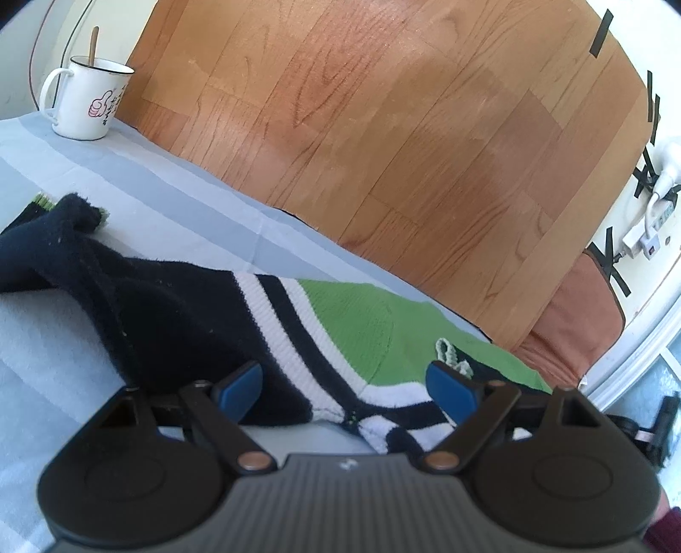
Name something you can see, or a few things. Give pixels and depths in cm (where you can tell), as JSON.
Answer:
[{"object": "striped sheet", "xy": [178, 179], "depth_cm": 28.6}, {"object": "mug", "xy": [84, 101]}]

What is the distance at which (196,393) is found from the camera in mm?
86

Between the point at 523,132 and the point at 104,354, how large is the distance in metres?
0.491

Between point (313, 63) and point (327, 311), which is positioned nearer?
point (327, 311)

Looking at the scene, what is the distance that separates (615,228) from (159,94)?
0.764 metres

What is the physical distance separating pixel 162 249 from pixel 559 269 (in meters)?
0.553

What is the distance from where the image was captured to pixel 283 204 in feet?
1.279

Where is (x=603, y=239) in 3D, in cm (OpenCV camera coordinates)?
(46.9, -9.9, 43.6)

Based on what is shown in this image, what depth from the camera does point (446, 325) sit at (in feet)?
1.197

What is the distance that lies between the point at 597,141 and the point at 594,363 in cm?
53.1

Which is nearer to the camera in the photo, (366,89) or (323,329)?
(323,329)

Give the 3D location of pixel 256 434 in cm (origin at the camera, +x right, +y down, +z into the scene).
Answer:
(-4.5, 6.9, 14.0)

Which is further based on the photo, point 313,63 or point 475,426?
point 313,63

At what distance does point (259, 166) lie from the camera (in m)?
0.364

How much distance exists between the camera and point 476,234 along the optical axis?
17.06 inches

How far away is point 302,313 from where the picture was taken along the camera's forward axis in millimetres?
231

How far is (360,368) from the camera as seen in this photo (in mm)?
218

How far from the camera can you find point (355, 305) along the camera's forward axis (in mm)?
268
